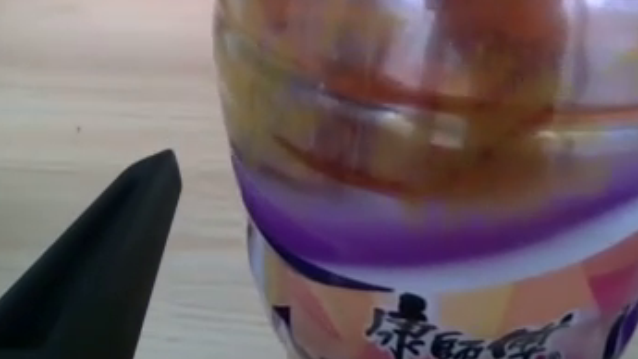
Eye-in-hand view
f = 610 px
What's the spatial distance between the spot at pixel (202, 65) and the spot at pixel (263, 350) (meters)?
I'd say 0.225 meters.

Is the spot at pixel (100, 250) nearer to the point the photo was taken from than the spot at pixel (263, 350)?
yes

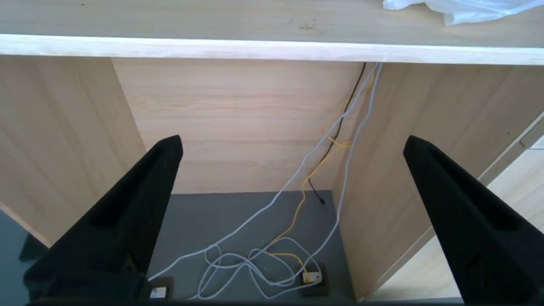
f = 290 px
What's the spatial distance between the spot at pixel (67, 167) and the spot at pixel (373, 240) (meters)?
I'd say 0.839 meters.

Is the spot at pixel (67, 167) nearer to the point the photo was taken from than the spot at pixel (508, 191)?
no

